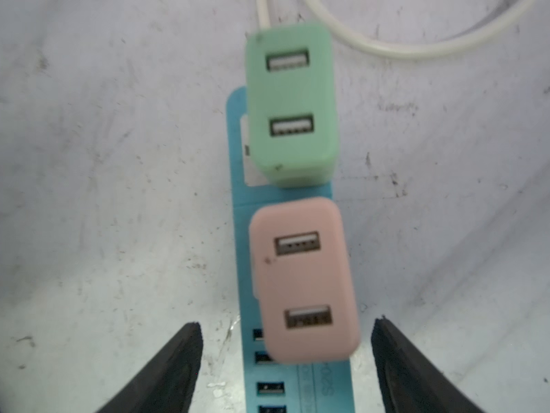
How far off is pixel (44, 282) from the blue socket strip at (330, 390)? [millimetres]
194 mm
What's the depth to the green plug at (291, 103)? [millimetres]
64 mm
whats closer to the camera the pink plug at (302, 279) or the blue socket strip at (330, 390)
the pink plug
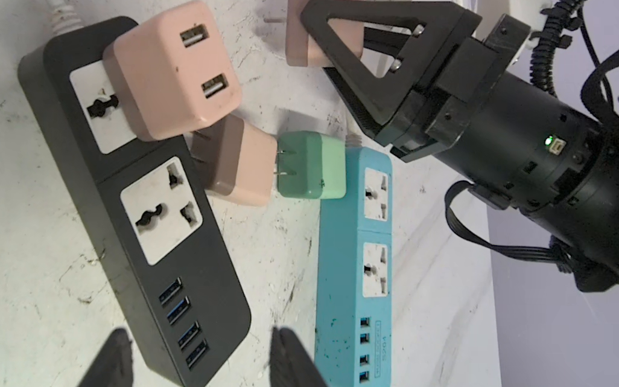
How far off is the seated pink plug at (174, 71) from pixel (419, 242)? [millimetres]
370 mm
What's the depth to pixel (0, 146)? [millimetres]
143 mm
whats closer to the camera the seated pink plug at (174, 71) or pixel (419, 242)
the seated pink plug at (174, 71)
